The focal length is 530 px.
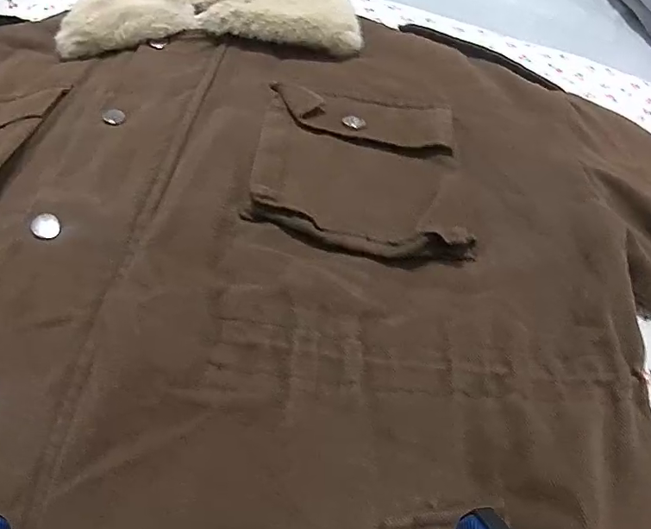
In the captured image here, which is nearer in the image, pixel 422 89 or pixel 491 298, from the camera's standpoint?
pixel 491 298

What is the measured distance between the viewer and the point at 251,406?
186 millimetres

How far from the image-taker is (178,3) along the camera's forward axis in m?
0.401

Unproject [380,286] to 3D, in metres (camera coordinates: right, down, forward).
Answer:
(0.025, 0.010, 0.238)

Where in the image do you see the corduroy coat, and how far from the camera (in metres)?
[164,307], 0.212 metres

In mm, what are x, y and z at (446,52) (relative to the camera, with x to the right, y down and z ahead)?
(98, -167, 388)

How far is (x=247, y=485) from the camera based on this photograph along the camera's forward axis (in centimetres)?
16.5

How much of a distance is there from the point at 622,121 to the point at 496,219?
0.670 ft

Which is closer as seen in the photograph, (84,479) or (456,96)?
(84,479)

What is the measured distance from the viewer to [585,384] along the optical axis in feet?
0.660

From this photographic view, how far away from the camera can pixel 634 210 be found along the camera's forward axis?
287mm

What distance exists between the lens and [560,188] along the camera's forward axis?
0.291 meters

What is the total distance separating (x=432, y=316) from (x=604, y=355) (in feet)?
0.271

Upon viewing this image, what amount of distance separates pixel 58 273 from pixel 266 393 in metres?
0.111

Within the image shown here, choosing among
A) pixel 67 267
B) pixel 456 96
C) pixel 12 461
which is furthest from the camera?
pixel 456 96

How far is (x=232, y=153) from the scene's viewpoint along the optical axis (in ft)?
0.937

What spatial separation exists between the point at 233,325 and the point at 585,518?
0.159 metres

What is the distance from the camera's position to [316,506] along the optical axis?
16.1 cm
